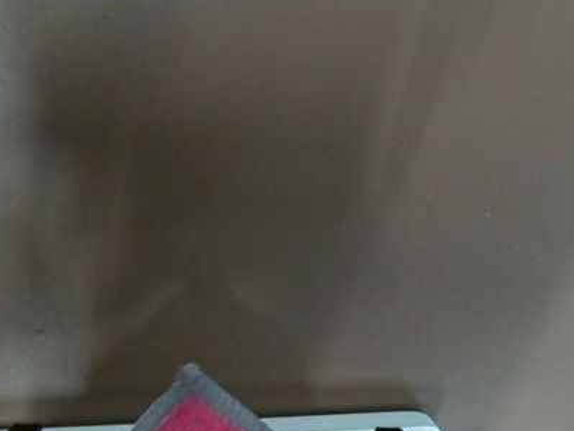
Query: Given 0.12 m, is the surface at (x=153, y=155) nearer the camera than that?
(A) Yes (B) No
Result: B
Query: How far away does the surface at (x=570, y=200) sit from the point where this was shot?
(A) 0.213 m (B) 0.126 m
Result: A
Query: Is the surface at (x=113, y=5) nearer to the point the photo was taken from than the surface at (x=532, y=172)?
(A) Yes (B) No
Result: A
Query: If you measured from the camera, how much farther would the surface at (x=362, y=423) be than the surface at (x=220, y=421)?
(A) 0.071 m (B) 0.048 m
Result: A
